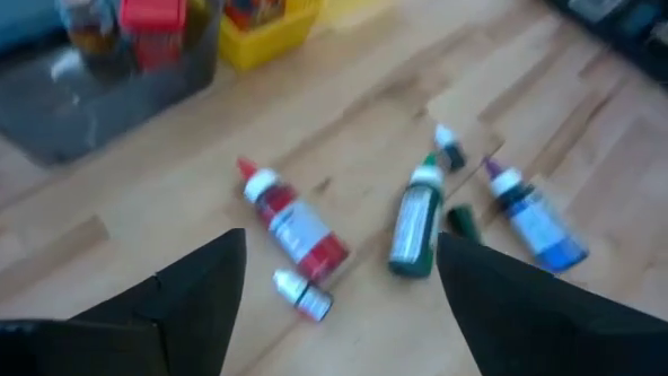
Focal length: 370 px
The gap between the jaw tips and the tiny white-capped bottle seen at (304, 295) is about 17.0 centimetres.
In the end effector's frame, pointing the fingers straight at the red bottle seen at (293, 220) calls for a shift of 2.3 centimetres left and 6.6 centimetres down.
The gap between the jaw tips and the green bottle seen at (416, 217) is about 20.1 centimetres.
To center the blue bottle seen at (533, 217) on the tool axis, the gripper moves 18.6 centimetres right and 8.3 centimetres down.
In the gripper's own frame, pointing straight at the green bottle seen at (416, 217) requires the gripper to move down.
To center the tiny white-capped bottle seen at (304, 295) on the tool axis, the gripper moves 1.5 centimetres left and 11.4 centimetres down.
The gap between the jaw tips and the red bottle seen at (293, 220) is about 16.8 centimetres.
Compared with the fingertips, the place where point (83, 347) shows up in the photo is lower.
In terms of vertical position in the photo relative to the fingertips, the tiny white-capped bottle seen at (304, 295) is further down.
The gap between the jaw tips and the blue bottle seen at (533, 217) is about 28.2 centimetres.
